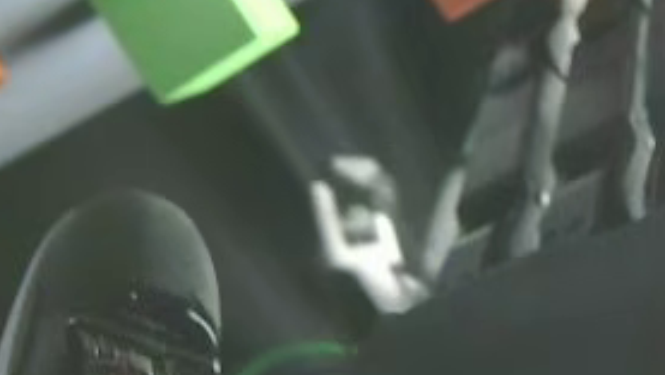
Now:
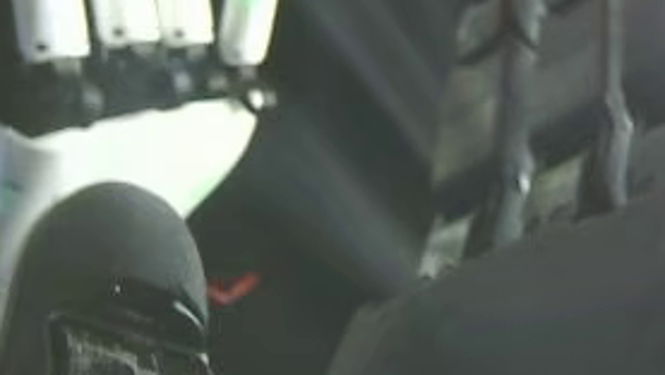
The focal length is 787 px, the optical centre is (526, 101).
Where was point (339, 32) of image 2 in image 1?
[294, 148]
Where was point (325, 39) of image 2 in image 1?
[279, 156]
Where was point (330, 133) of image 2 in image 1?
[281, 251]
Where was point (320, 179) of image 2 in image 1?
[269, 298]
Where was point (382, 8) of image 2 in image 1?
[338, 124]
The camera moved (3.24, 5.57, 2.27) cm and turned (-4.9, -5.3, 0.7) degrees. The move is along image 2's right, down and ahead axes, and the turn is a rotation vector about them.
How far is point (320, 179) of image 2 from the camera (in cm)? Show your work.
In image 1: (269, 298)
Lens distortion: small
Without the rotation = (269, 298) rotated by (4.9, 5.3, -0.7) degrees = (353, 226)
Shift in y = 226 - 179 = 47 px
Pixels from centre = 226 - 101 = 125 px
Depth = (focal length * move down - pixels from centre * move ahead) / shift = (787 * 5.57 - 125 * 2.27) / 47 = (4383.59 - 283.75) / 47 = 4099.84 / 47 = 87.2 cm
